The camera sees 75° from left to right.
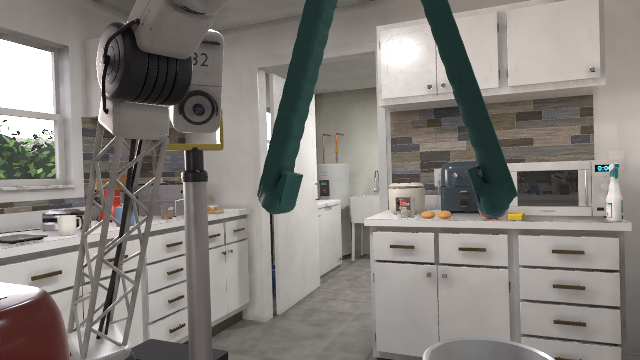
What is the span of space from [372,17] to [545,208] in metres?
1.738

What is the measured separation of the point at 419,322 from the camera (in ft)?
7.542

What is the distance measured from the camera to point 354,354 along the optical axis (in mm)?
2727

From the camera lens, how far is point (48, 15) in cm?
255.5

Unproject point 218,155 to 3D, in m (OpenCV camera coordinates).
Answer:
(-0.853, -0.206, 3.529)

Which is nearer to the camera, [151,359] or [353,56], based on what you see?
[151,359]

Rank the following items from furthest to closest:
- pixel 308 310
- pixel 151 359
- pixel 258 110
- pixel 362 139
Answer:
pixel 362 139 > pixel 308 310 > pixel 258 110 > pixel 151 359

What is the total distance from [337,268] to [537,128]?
10.483 ft

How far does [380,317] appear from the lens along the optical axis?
238.3 cm

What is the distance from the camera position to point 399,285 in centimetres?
233.7

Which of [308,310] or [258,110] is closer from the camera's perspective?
[258,110]

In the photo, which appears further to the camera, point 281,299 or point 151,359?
point 281,299

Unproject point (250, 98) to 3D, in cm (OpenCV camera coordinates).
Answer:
(-56.2, -65.9, 339.6)

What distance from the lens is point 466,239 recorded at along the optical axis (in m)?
2.195

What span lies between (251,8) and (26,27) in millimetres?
1404

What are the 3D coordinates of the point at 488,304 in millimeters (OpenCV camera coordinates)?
(867, 641, 2161)

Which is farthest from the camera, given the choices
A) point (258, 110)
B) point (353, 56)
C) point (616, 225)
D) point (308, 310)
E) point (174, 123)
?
point (308, 310)

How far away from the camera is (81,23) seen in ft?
9.053

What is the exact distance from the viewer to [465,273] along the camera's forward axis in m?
2.201

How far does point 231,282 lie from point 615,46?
294.6cm

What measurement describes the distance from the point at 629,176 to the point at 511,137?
2.198 ft

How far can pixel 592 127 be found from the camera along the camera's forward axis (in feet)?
8.174

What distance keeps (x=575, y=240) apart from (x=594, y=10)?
3.976 ft
